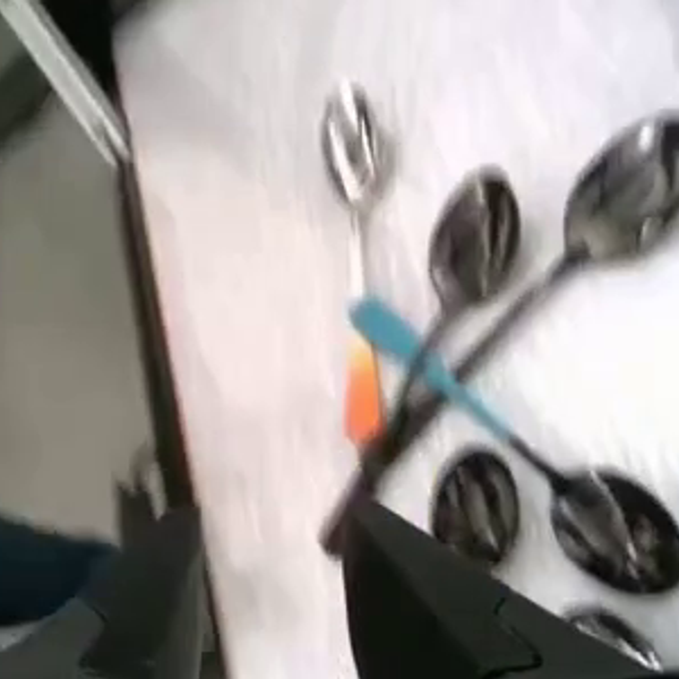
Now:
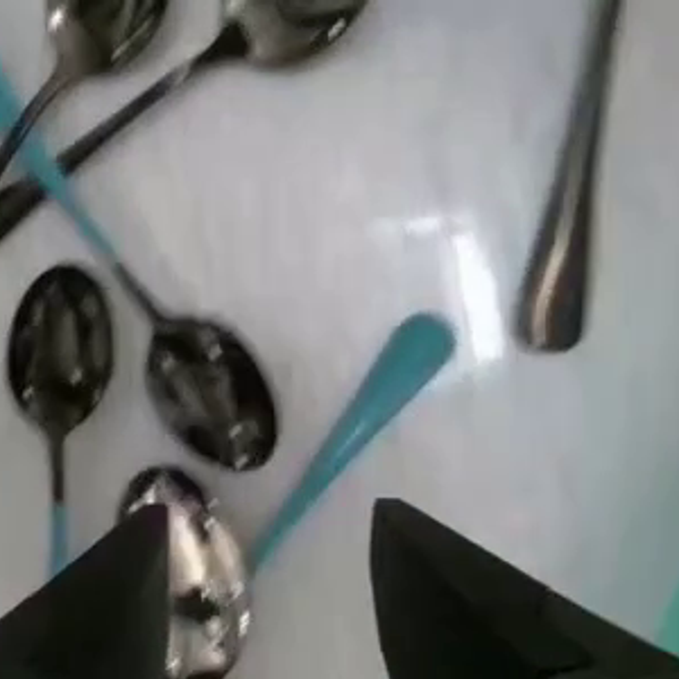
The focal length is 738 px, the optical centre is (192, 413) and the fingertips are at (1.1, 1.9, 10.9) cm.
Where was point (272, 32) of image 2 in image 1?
[606, 236]
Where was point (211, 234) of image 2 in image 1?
[592, 401]
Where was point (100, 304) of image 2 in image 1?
[503, 475]
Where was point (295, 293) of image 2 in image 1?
out of view
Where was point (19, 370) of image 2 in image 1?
[442, 537]
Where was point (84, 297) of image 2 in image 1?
[488, 472]
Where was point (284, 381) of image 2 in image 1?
out of view
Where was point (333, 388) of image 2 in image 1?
out of view
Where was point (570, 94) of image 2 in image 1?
out of view
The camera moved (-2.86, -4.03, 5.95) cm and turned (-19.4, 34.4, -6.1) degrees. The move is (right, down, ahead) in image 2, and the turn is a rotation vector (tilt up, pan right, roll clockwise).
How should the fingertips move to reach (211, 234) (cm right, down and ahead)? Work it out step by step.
In image 1: (592, 401)
Lens distortion: small
With the camera's turn undone = (592, 401) rotated by (19.4, -34.4, 6.1) degrees = (132, 168)
Shift in x = 132 − 211 = -79 px
Pixels from centre = 132 − 192 = -60 px
Depth = (focal length × move right − pixels from centre × move ahead) ÷ shift = (738 × (-2.86) − (-60) × 5.95) ÷ (-79) = (-2110.68 − (-357)) ÷ (-79) = -1753.68 ÷ (-79) = 22.2 cm
Right of the camera = (x − centre x) × depth ÷ focal length = (211 − 192) × 22.2 ÷ 738 = 0.6 cm
Down from the camera = (y − centre y) × depth ÷ focal length = (234 − 413) × 22.2 ÷ 738 = -5.4 cm
Offset = (right, down, depth) − fingertips = (0.6, -5.4, 22.2) − (1.1, 1.9, 10.9) = (-0.5, -7.3, 11.3) cm
Between the fingers? no
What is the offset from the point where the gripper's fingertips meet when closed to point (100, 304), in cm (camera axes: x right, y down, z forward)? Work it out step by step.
In image 1: (503, 475)
Lens distortion: small
With the camera's turn undone = (503, 475) rotated by (19.4, -34.4, 6.1) degrees = (45, 225)
Shift in y = 225 − 304 = -79 px
Pixels from centre = 225 − 413 = -188 px
Depth = (focal length × move down − pixels from centre × move ahead) ÷ shift = (738 × (-4.03) − (-188) × 5.95) ÷ (-79) = (-2974.14 − (-1118.6)) ÷ (-79) = -1855.54 ÷ (-79) = 23.5 cm
Right of the camera = (x − centre x) × depth ÷ focal length = (100 − 192) × 23.5 ÷ 738 = -2.9 cm
Down from the camera = (y − centre y) × depth ÷ focal length = (304 − 413) × 23.5 ÷ 738 = -3.5 cm
Offset = (right, down, depth) − fingertips = (-2.9, -3.5, 23.5) − (1.1, 1.9, 10.9) = (-4.0, -5.4, 12.6) cm
Between the fingers? no
